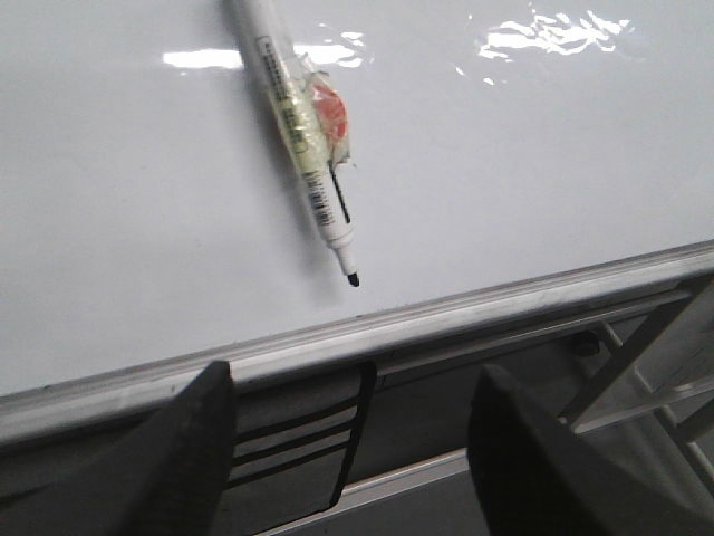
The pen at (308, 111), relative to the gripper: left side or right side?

left

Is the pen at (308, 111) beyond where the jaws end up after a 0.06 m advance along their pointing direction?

Yes.

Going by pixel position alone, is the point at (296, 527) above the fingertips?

No.

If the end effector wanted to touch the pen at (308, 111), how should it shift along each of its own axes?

Left: 0.018 m, up: 0.045 m, forward: 0.132 m.

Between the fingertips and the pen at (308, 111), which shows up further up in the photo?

The pen at (308, 111).

